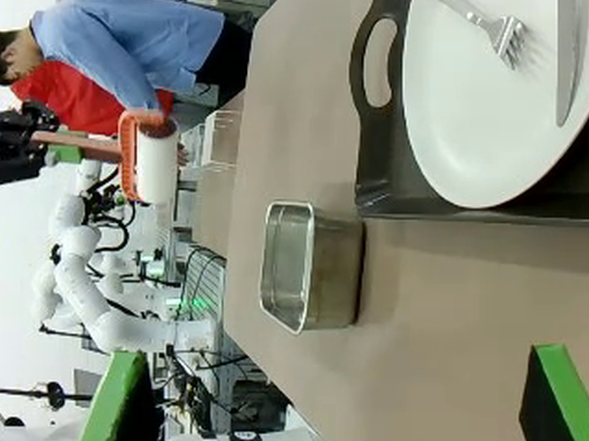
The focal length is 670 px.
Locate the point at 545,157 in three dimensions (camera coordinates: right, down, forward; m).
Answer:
(0.136, -0.034, 0.346)

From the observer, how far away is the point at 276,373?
34.88 inches

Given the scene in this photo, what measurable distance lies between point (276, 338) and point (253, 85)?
512mm

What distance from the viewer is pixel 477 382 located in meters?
0.431

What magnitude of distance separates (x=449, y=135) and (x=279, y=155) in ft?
1.725

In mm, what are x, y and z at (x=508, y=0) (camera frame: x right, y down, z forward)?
(141, -145, 413)

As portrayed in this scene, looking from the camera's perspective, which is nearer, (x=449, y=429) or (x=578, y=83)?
(x=578, y=83)

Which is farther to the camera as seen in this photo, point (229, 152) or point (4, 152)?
point (229, 152)

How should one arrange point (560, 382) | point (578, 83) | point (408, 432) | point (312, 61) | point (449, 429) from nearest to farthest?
point (560, 382)
point (578, 83)
point (449, 429)
point (408, 432)
point (312, 61)

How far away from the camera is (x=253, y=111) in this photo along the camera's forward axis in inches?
46.80

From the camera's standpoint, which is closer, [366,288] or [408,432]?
[408,432]

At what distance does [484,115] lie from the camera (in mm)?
431

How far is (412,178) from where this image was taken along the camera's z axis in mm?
547

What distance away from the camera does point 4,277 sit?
14.797 feet

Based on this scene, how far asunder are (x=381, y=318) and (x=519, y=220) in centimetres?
23.9

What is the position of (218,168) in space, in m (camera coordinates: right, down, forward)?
(-0.269, -0.181, 2.362)

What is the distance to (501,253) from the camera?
16.64 inches

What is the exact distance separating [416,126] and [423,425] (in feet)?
0.756

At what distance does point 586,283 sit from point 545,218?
43 millimetres

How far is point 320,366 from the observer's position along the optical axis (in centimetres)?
72.5

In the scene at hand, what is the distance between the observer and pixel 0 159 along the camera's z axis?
0.723 m

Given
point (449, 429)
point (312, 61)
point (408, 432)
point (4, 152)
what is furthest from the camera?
point (312, 61)

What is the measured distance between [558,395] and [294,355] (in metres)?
0.716
